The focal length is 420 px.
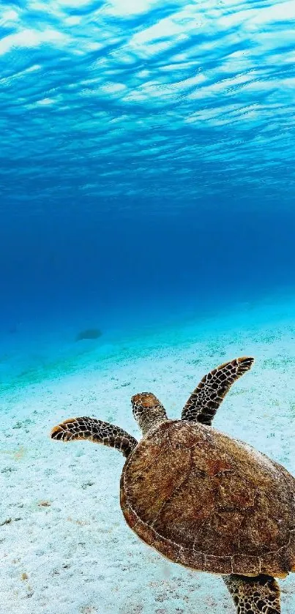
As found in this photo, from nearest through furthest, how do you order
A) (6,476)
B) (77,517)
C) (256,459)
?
(256,459)
(77,517)
(6,476)

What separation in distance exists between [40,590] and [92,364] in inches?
497

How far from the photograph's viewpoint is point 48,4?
1211cm

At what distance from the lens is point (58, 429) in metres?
4.43

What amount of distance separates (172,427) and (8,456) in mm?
5223

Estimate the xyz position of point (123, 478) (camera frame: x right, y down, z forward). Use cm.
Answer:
(-22, 154, 371)

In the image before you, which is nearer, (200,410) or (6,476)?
(200,410)

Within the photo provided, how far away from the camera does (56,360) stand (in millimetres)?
20547

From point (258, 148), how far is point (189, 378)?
21.2 m

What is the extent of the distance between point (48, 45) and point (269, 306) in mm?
20262

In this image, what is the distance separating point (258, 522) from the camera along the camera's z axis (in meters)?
2.91

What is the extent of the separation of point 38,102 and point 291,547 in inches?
772

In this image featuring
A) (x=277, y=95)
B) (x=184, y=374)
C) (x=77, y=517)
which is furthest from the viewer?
(x=277, y=95)

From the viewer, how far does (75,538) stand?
500cm

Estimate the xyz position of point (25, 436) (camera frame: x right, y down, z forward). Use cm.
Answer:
(-259, 275, 880)

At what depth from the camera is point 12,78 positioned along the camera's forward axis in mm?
15844

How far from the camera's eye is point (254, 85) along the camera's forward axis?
18375 mm

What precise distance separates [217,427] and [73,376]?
8.39 metres

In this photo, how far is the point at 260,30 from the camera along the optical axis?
46.1 ft

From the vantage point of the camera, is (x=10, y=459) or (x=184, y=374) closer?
(x=10, y=459)

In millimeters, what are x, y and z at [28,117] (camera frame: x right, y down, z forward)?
(-5602, -8901, 19500)

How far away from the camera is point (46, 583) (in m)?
4.29

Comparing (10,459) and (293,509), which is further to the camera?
(10,459)
